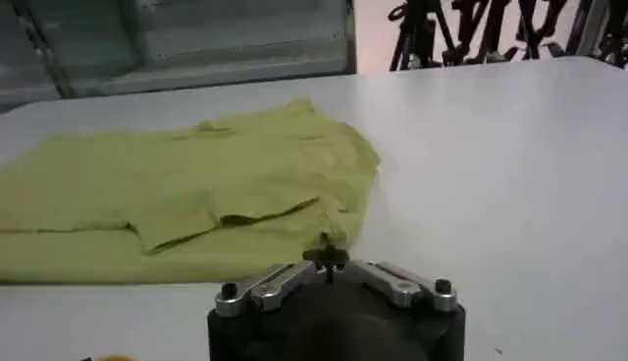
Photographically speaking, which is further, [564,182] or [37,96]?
[37,96]

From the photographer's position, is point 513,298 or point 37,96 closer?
point 513,298

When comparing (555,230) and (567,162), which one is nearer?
(555,230)

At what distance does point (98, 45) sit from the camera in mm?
1156

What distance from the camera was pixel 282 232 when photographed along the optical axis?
261 mm

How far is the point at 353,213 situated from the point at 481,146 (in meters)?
0.17

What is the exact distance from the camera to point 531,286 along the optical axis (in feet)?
0.64

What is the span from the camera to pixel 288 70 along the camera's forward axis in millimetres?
1059

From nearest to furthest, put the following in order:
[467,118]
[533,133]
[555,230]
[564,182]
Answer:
[555,230] → [564,182] → [533,133] → [467,118]

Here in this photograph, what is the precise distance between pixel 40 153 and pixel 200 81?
0.71 m

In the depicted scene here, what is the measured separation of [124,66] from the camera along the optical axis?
50.46 inches

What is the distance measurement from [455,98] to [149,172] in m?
0.42

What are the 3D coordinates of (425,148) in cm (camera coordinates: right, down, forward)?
(12.0, -4.0, 35.1)

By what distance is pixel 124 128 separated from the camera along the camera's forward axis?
0.51 m

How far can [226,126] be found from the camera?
17.90 inches

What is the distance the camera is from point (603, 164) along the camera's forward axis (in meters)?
0.29

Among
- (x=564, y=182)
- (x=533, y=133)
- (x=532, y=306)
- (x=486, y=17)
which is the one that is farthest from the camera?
(x=486, y=17)

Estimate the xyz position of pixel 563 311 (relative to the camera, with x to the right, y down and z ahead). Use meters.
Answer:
(0.141, 0.072, 0.180)

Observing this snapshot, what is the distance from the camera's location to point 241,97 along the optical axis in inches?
22.69

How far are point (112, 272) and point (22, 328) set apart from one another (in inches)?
2.34

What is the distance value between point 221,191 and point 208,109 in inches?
11.15

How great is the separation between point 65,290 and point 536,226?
0.36 metres

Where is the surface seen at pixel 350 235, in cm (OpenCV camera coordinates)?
(2.6, 3.9, 24.6)
